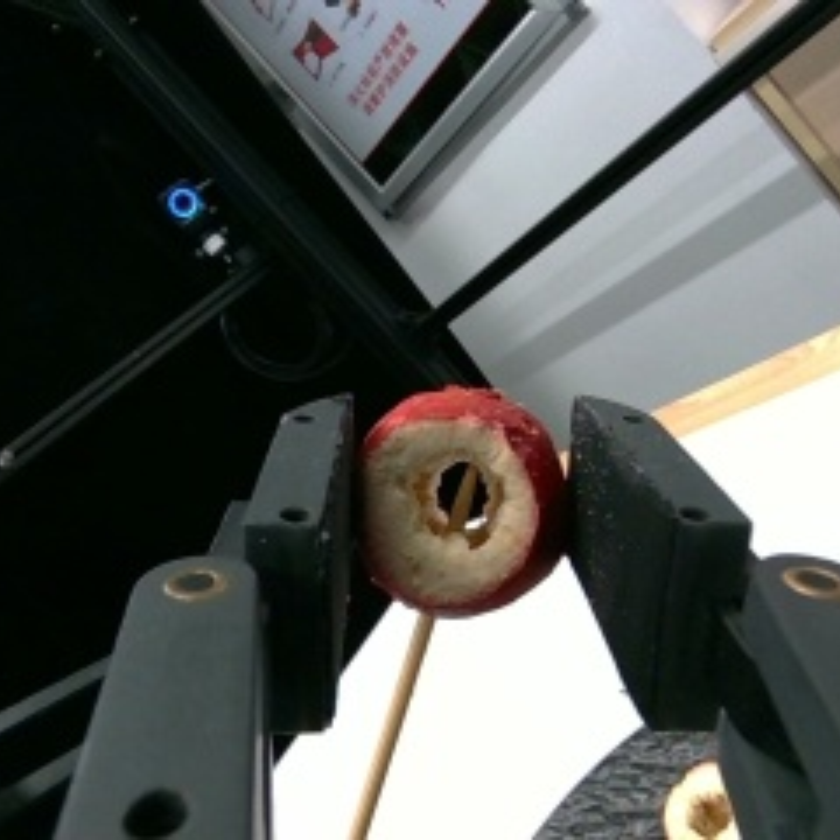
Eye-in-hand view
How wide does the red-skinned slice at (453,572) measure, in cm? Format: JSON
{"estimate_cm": 2.5}
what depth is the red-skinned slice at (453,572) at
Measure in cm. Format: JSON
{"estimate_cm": 9.4}
